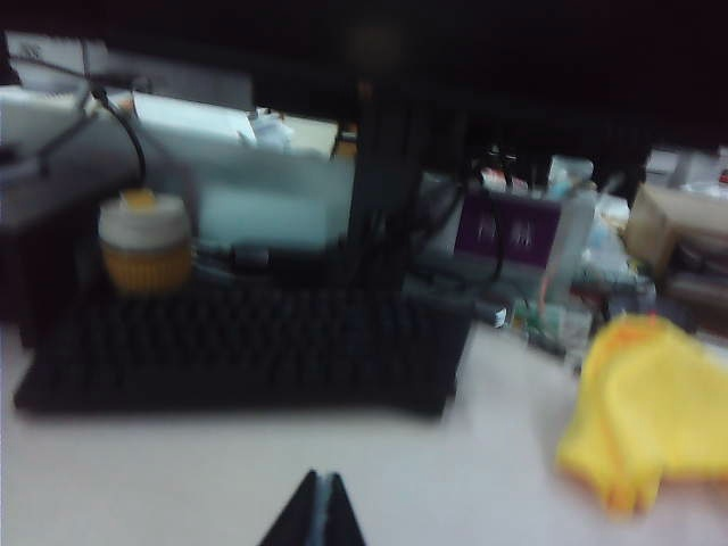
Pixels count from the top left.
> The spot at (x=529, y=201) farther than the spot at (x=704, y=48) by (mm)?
242
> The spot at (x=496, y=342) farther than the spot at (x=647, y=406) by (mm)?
185
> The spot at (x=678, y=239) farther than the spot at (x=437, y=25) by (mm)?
252
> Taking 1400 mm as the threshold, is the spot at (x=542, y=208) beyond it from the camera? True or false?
false
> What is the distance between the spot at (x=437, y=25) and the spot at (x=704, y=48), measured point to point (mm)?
186
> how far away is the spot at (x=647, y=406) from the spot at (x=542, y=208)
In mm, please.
251
